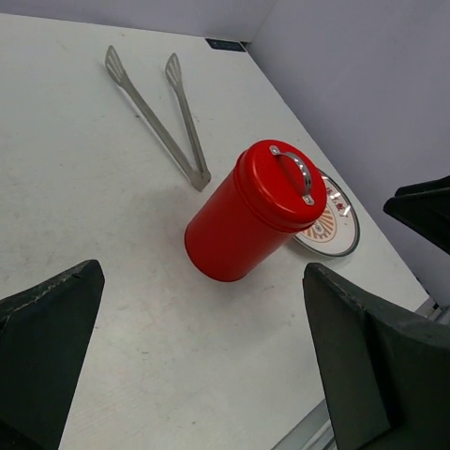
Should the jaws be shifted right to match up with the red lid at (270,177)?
Yes.
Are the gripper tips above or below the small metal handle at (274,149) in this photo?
The gripper tips appear below the small metal handle at (274,149) in the photo.
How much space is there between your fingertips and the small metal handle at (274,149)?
That's about 11 inches.
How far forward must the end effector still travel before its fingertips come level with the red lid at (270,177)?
Looks like 8 inches.
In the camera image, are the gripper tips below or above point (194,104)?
The gripper tips appear below point (194,104) in the camera image.
